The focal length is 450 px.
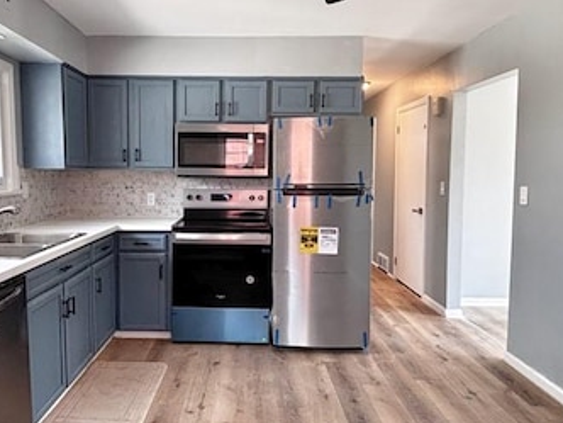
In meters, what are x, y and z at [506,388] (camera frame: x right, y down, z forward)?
(1.37, 1.09, 3.02)

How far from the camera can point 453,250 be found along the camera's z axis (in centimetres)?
431

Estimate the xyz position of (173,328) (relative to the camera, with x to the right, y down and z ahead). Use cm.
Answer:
(-84, 89, 341)

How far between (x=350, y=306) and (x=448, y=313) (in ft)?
4.53

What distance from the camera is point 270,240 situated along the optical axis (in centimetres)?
338

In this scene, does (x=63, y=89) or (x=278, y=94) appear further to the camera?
(x=278, y=94)

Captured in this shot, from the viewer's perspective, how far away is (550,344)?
2964mm

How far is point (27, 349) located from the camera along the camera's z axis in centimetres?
202

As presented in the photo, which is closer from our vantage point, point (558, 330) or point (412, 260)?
point (558, 330)

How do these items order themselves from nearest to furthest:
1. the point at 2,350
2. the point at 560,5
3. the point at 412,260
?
the point at 2,350 → the point at 560,5 → the point at 412,260

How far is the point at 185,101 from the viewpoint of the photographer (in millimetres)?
3745

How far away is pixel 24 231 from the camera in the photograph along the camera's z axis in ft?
9.29

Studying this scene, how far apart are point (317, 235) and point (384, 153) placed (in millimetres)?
3206

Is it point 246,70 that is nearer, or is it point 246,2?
point 246,2

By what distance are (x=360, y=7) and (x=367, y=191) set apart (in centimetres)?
126

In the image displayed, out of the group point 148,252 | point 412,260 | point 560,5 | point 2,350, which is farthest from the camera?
point 412,260

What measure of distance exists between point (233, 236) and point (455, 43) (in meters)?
2.53

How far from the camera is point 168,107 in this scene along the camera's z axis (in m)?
3.74

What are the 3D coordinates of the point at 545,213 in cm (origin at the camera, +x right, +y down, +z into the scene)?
(160, 1, 300)

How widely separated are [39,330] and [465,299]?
13.4 ft

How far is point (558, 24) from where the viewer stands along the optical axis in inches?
112

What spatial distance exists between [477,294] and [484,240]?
0.56 metres

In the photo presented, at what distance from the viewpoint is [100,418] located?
92.7 inches
